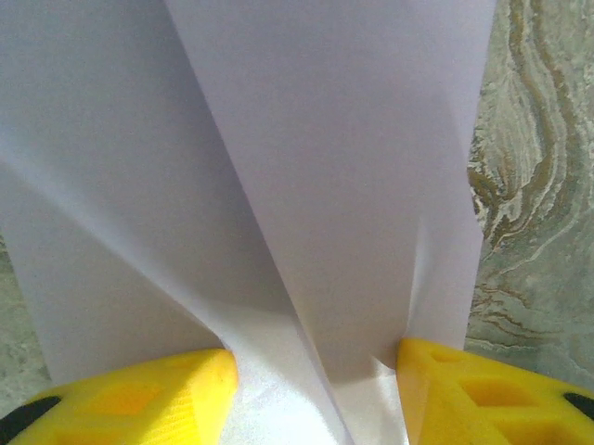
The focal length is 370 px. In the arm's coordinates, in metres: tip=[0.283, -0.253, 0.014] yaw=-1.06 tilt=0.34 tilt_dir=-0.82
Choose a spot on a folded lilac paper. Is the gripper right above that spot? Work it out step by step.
Folded lilac paper: at (325, 167)
Going straight down, the gripper lands at: (305, 358)
Offset right in the picture ≈ 0.005 m
Offset up in the picture ≈ 0.049 m
Picture right, in the arm's axes = (cos(yaw), sin(yaw)) = (cos(-1.06), sin(-1.06)) = (0.489, -0.872)
Picture up, in the arm's axes = (-sin(yaw), cos(yaw)) = (0.872, 0.489)
Move = offset right × picture right + offset up × picture up = 0.005 × (0.489, -0.872) + 0.049 × (0.872, 0.489) = (0.045, 0.020) m
Target = tip + move = (0.283, -0.253) + (0.045, 0.020) = (0.328, -0.233) m
Length of the move = √(0.045² + 0.020²) = 0.049 m
Lined up (within 0.02 m)? 0.049 ≥ 0.02, so no
